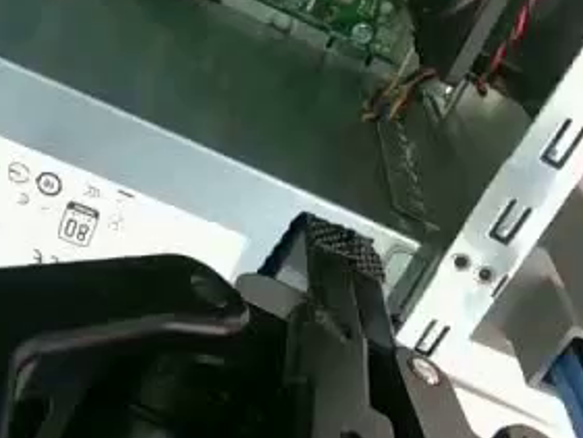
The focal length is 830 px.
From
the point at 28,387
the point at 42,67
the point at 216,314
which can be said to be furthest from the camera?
the point at 42,67

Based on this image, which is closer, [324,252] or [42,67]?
[324,252]

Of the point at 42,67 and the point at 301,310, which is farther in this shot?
the point at 42,67

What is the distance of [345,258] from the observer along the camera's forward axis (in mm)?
155

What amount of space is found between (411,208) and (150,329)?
14.0 centimetres

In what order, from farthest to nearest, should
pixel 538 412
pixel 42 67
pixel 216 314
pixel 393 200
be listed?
pixel 538 412 > pixel 393 200 > pixel 42 67 > pixel 216 314

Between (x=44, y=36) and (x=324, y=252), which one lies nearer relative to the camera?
(x=324, y=252)

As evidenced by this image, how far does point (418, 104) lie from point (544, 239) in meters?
0.122

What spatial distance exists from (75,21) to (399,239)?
11.3cm

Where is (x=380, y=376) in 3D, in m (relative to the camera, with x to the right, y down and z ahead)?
(0.014, 0.024, 0.124)

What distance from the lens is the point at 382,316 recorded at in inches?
5.47

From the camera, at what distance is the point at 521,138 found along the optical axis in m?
0.193

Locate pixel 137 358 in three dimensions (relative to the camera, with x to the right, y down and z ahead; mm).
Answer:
(-19, 17, 101)

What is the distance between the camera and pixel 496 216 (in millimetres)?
200

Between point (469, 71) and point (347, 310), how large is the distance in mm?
93

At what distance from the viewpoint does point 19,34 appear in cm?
21.7

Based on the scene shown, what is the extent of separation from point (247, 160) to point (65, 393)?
0.124 m

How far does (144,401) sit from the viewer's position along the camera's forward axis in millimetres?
105

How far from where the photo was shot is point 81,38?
0.234 meters

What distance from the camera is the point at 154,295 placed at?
4.15 inches

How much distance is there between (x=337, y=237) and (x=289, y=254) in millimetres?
12

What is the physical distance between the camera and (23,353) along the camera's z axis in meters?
0.085

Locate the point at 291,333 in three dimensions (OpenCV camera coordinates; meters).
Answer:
(0.000, 0.016, 0.117)
